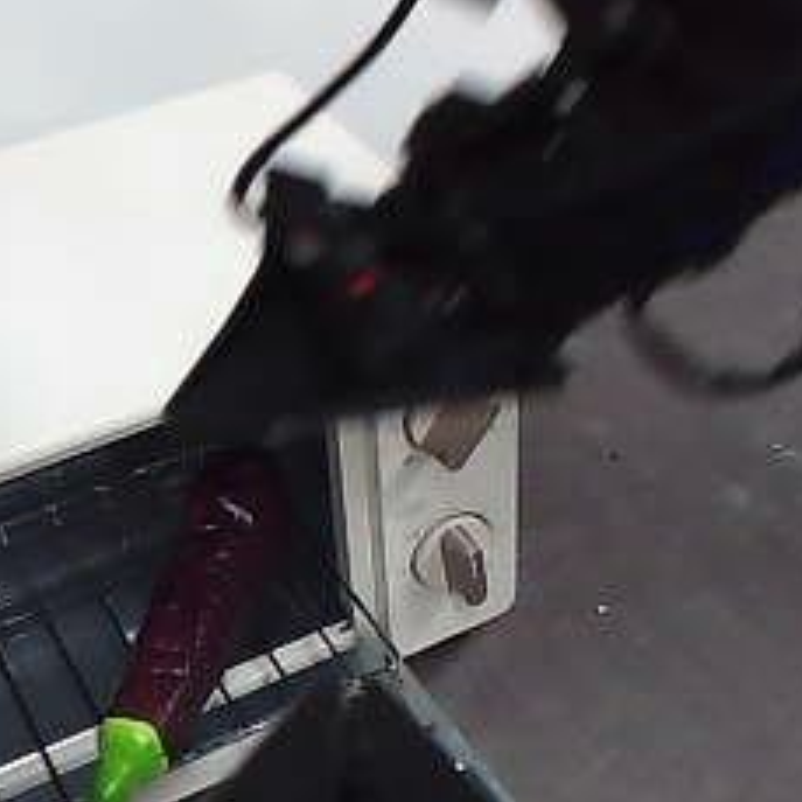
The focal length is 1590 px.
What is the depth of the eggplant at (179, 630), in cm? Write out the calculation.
Real span ≈ 3.4 cm
Edges: (143, 617), (229, 648)
Span in the image = √((229 - 143)² + (648 - 617)²) = 91 px
Depth = focal length · real span / span in the image = 1590 · 3.4 / 91 = 59.4 cm
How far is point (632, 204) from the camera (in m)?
0.37
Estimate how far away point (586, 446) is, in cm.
81.9
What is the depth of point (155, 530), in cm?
72.3
